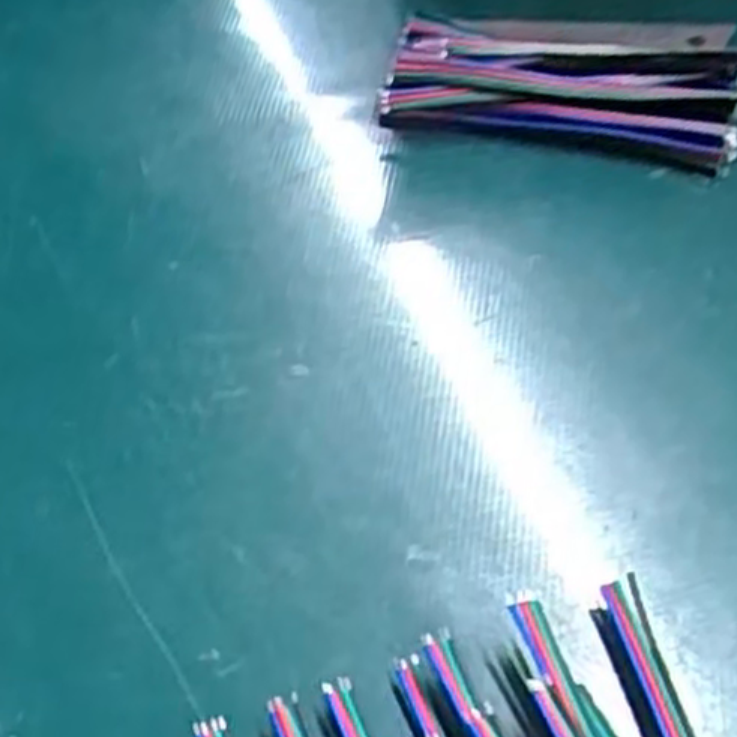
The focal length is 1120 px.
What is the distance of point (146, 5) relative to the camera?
0.349 metres

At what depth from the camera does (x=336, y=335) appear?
272mm

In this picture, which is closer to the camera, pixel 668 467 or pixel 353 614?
pixel 353 614

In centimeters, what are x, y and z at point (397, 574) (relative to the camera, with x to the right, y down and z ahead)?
(0.6, 4.3, 23.2)

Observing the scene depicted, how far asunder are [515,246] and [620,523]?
8.2 centimetres

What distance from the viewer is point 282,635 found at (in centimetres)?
22.2

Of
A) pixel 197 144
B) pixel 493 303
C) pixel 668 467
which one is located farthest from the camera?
pixel 197 144

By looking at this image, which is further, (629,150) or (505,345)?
(629,150)

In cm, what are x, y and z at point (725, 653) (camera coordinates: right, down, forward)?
(7.2, 5.7, 22.3)

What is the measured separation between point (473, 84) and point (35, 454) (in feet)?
0.517

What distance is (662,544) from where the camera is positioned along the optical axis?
0.239 m

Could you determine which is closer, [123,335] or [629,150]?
[123,335]

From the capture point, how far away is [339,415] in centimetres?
25.7

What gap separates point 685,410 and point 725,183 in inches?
3.03

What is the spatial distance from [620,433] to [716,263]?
61mm

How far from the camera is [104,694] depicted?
21.5 cm

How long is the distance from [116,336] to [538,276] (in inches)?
4.18

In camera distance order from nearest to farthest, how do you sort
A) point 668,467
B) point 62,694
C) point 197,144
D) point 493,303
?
point 62,694, point 668,467, point 493,303, point 197,144

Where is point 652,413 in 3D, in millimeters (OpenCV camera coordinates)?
(66, 11, 261)

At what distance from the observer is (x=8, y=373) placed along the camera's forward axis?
262 millimetres

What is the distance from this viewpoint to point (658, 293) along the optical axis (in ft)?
0.924

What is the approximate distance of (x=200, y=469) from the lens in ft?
0.808

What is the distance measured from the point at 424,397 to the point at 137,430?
0.219ft
